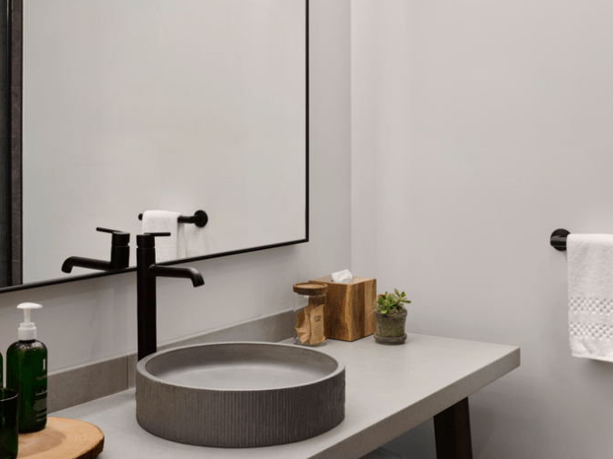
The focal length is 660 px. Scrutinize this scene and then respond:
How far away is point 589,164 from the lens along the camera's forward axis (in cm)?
170

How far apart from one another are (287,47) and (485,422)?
3.88 ft

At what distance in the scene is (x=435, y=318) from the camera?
6.50ft

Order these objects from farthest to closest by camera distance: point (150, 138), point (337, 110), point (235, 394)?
point (337, 110)
point (150, 138)
point (235, 394)

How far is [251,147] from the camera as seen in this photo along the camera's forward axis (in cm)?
170

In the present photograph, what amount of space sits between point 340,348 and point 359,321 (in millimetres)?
114

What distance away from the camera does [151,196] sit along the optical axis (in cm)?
140

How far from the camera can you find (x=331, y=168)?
201 centimetres

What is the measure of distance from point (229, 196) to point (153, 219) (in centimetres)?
27

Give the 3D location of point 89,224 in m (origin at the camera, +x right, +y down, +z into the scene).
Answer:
(-0.43, -0.01, 1.29)

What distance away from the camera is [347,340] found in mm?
1784

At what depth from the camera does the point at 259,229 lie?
1.73 metres

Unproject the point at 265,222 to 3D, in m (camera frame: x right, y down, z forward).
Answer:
(-0.11, -0.02, 1.75)

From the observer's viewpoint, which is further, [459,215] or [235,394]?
[459,215]

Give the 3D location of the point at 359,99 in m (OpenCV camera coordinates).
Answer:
(0.17, -0.41, 2.06)

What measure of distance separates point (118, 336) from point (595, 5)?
139cm

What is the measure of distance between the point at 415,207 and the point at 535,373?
57 cm

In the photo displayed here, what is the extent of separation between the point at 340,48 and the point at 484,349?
98 centimetres

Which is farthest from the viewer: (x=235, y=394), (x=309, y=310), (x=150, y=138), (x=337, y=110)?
(x=337, y=110)

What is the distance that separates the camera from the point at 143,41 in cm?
138

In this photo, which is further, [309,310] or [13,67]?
[309,310]

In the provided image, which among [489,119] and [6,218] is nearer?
[6,218]

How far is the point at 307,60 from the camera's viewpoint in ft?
6.05
